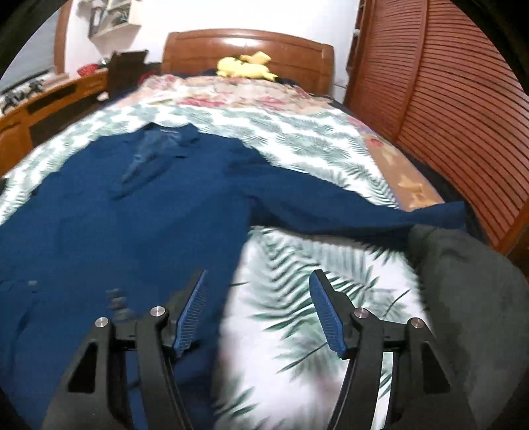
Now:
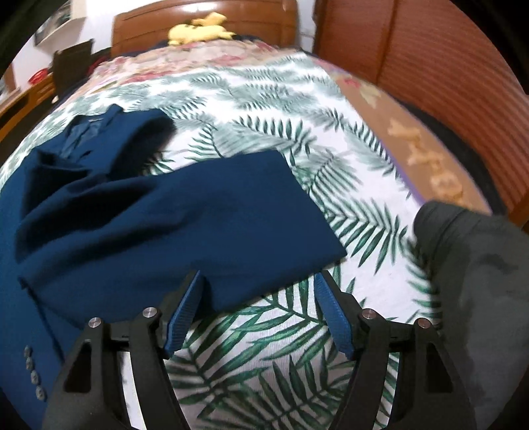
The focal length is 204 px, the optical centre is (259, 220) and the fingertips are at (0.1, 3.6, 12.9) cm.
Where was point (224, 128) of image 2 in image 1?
[287, 168]
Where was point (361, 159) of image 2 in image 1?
[377, 201]
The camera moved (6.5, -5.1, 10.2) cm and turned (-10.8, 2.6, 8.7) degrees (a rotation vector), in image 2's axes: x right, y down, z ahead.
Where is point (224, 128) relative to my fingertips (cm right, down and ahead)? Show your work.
In image 1: (287, 168)
Lens distortion: too large to triangulate
Estimated depth ≈ 25.6 cm
Right of the camera ≈ -4.8 cm
Down from the camera ≈ -12.7 cm
Offset = (right, down, depth) - fingertips = (-4.8, -12.7, 25.6) - (0.1, 3.6, 12.9) = (-4.9, -16.3, 12.7) cm
Between the fingers? no
